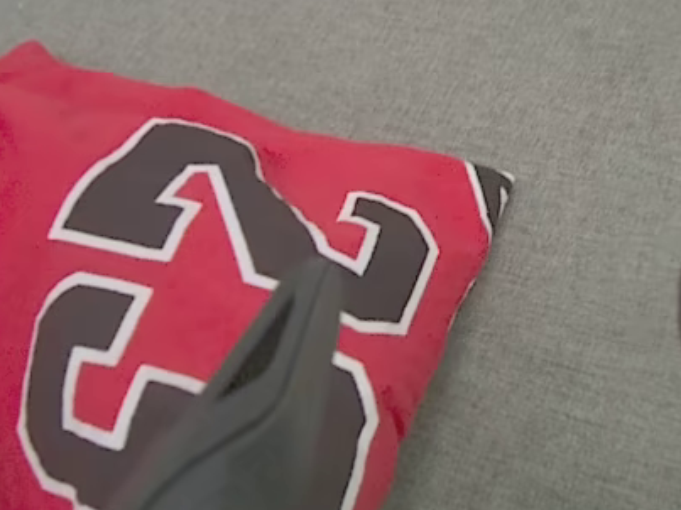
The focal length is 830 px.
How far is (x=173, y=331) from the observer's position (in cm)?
17.8

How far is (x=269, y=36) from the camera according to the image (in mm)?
300

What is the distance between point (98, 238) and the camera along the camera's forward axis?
193 mm

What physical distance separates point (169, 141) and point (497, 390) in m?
0.10

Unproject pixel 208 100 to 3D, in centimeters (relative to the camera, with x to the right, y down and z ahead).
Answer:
(-4.0, -4.8, 26.7)

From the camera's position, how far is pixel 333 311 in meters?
0.10

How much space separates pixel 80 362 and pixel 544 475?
102 millimetres

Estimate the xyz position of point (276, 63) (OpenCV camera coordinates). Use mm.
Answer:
(-22, -66, 289)

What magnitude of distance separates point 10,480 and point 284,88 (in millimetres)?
144

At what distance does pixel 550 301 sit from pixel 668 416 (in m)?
0.04

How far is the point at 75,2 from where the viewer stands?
1.135ft

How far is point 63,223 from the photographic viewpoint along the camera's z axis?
198mm

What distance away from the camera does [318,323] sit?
0.10 metres

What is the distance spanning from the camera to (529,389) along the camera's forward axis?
0.20 meters

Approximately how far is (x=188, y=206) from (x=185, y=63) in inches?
4.93

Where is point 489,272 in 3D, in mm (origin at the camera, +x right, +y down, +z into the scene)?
(40, 5, 223)

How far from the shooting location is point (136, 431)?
6.75 inches

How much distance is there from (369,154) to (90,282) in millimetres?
78
